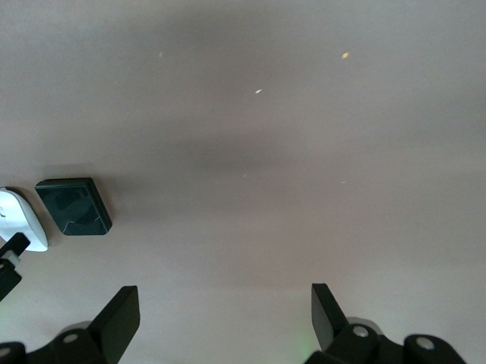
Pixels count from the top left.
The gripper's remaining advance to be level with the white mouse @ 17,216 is 23.5 cm.
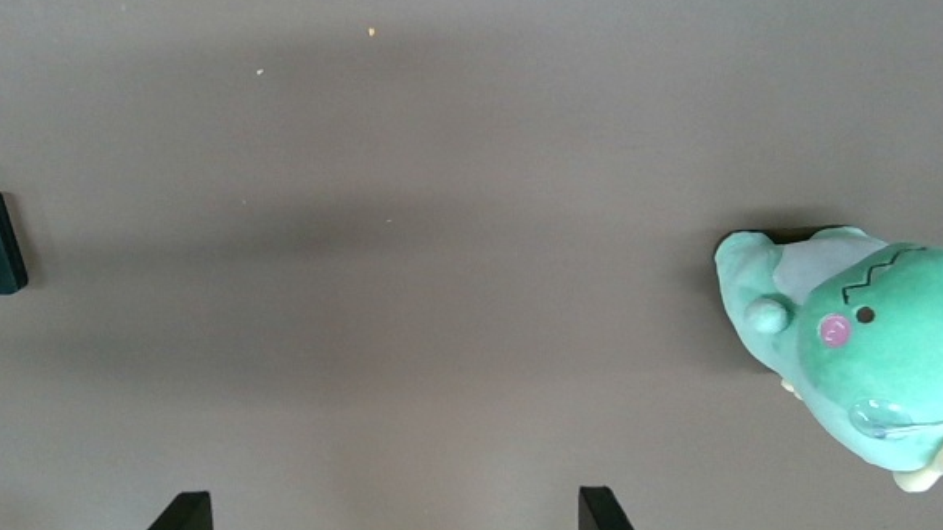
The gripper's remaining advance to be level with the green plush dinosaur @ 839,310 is 16.3 cm.
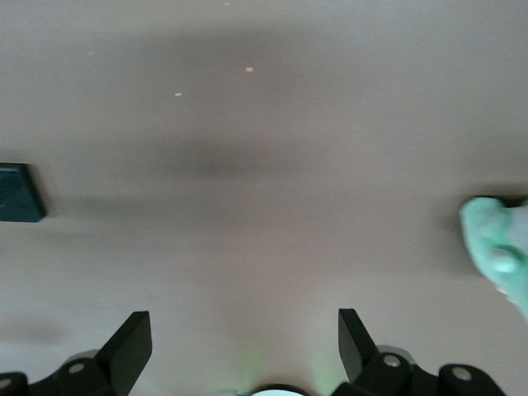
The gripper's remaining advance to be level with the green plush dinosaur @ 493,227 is 16.2 cm.
